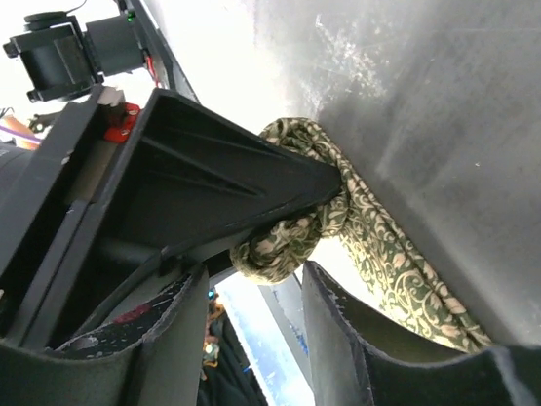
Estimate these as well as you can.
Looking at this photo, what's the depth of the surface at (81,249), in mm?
~104 mm

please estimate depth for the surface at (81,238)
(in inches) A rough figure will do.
~4 in

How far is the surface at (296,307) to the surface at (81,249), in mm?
~222 mm

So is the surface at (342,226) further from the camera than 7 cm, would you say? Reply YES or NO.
YES

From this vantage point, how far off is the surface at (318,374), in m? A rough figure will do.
~0.09 m

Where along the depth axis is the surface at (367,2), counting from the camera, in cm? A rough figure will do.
~11 cm

